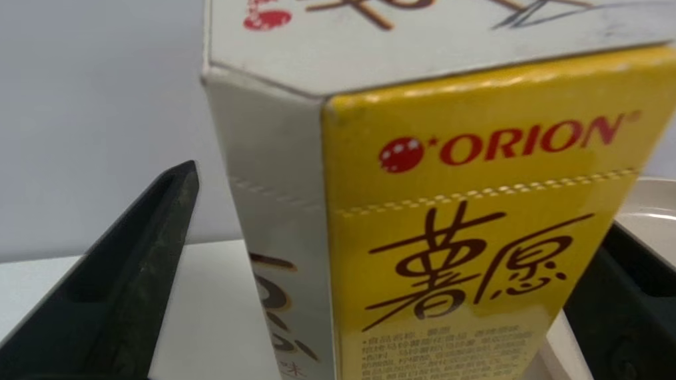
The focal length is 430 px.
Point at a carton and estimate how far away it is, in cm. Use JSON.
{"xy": [447, 78], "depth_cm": 4.3}
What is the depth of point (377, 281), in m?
0.062
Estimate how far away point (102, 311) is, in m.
0.071
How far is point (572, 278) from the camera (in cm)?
6.8
